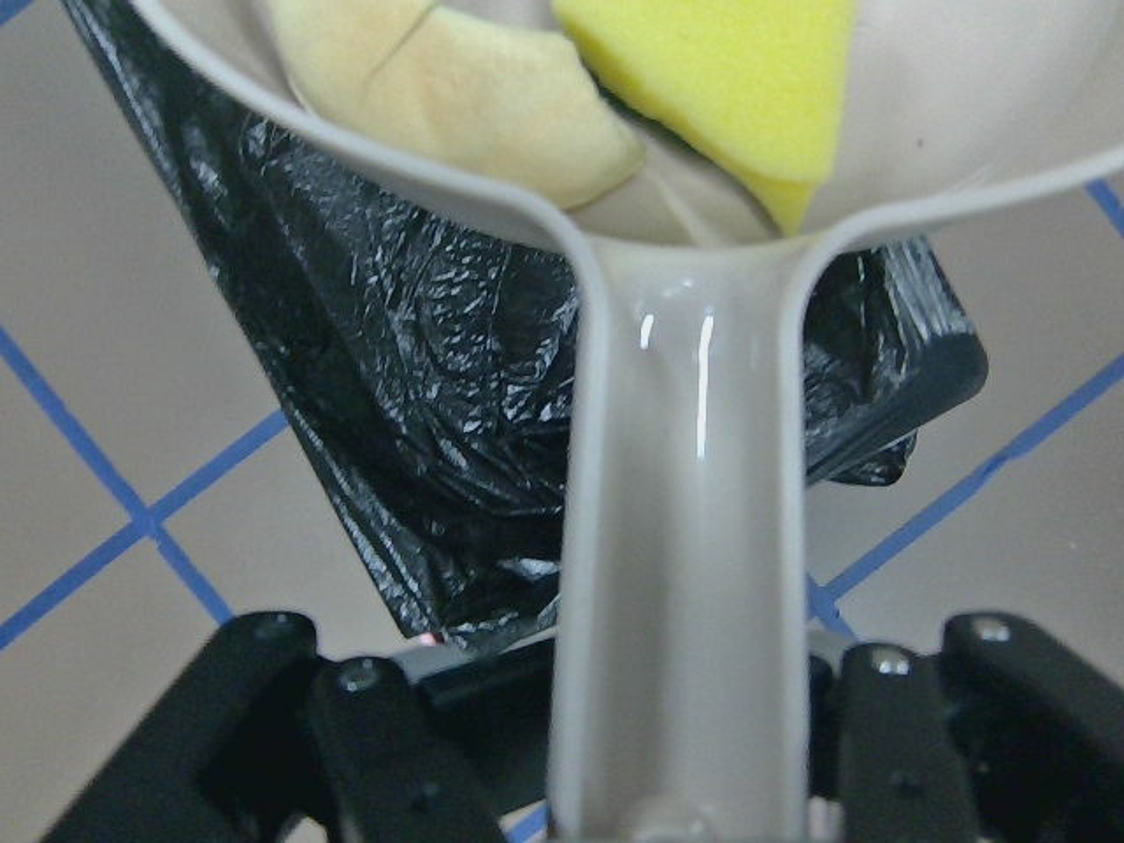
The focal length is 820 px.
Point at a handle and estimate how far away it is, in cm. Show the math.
Location: (680, 685)
Edge pixels: (566, 534), (801, 543)
Size in the image = sqrt((801 - 566)^2 + (543 - 534)^2) = 235 px
True size: about 3.3 cm
Distance from the camera = focal length * true size / size in the image = 820 * 3.3 / 235 = 11.5 cm
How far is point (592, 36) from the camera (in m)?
0.179
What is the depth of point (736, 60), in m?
0.178
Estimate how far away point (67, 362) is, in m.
0.394
